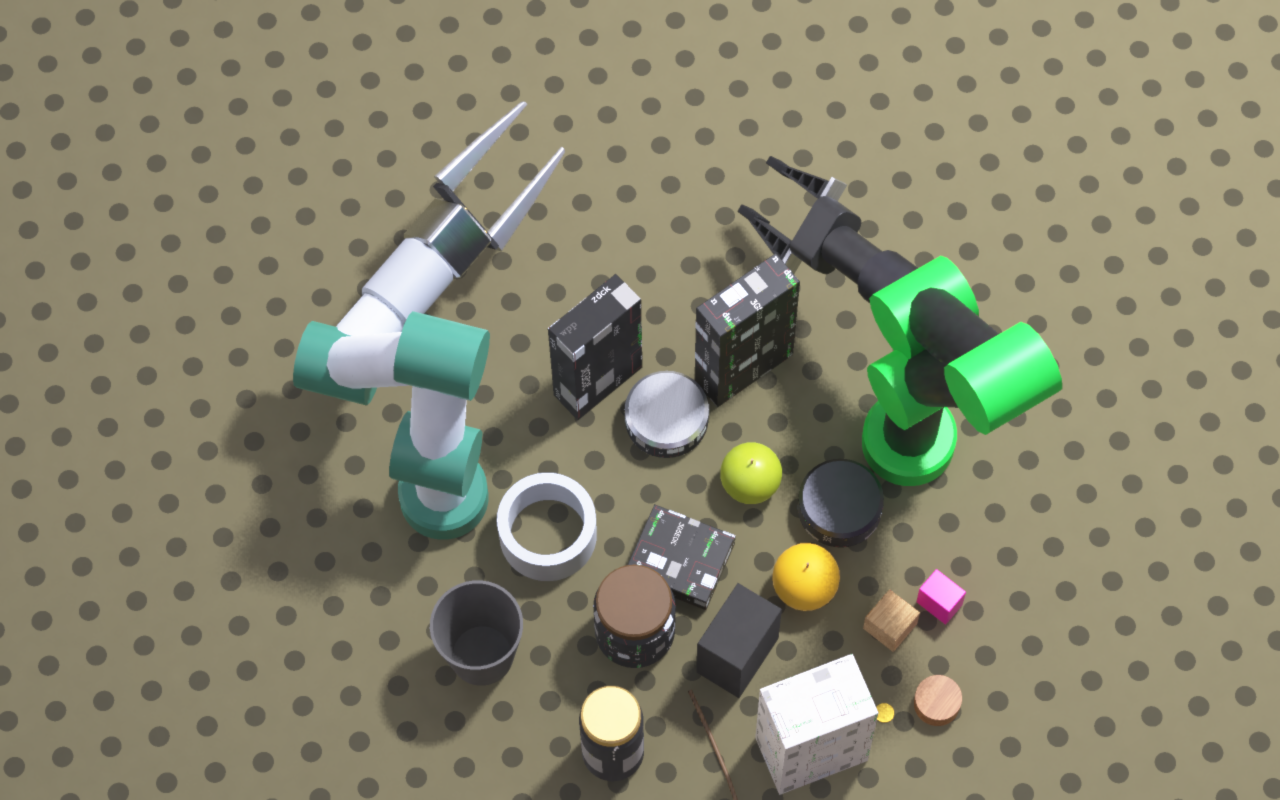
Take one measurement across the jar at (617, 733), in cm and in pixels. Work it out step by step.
Real size ≈ 6.0 cm
Edges: (580, 733), (643, 733)
Apparent size = 643 − 580 = 63 px
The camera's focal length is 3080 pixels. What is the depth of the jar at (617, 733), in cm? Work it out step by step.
Distance = focal length × real size ÷ apparent size = 3080 × 6.0 ÷ 63 = 293.3 cm
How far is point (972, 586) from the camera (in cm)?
307.1
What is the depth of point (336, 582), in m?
3.078
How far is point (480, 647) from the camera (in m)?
3.047
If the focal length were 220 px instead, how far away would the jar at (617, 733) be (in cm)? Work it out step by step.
Distance = focal length × real size ÷ apparent size = 220 × 6.0 ÷ 63 = 21.0 cm
